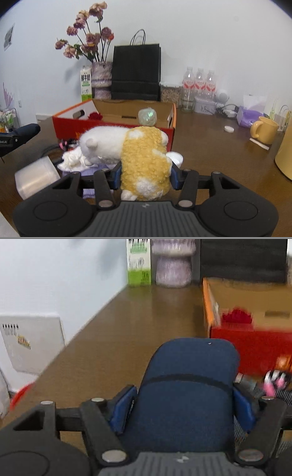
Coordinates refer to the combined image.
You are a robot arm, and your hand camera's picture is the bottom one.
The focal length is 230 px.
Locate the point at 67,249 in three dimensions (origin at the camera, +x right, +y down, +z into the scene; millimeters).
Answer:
(-312, -400, 791)

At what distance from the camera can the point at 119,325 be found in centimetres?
45.1

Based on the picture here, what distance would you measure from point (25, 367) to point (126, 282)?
767 millimetres

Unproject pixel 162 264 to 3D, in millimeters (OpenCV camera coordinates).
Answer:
(43, -273, 651)

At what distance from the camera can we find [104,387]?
0.292 m

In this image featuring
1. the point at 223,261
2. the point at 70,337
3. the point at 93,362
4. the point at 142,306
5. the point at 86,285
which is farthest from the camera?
the point at 70,337

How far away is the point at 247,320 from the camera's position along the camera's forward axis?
1.210 ft

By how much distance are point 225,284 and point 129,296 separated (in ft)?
0.910

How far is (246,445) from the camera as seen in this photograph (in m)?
0.066

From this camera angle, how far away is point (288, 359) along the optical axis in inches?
9.30

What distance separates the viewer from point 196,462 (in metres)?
0.061

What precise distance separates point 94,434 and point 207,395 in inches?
2.78

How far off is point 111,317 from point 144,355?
0.173 meters

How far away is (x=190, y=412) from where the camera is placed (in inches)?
4.62

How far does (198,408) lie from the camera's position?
0.119 metres

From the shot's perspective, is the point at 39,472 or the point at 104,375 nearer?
the point at 39,472

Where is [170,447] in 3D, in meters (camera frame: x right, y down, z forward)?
(0.010, 0.043, 0.104)

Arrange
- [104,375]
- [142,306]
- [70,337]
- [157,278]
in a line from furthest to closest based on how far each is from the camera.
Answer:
[70,337] > [157,278] > [142,306] > [104,375]

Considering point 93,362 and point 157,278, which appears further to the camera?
point 157,278

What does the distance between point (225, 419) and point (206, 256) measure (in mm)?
595

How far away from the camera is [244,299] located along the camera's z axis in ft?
1.400

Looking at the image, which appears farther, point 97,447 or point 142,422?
point 142,422

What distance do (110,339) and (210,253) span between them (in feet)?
1.327
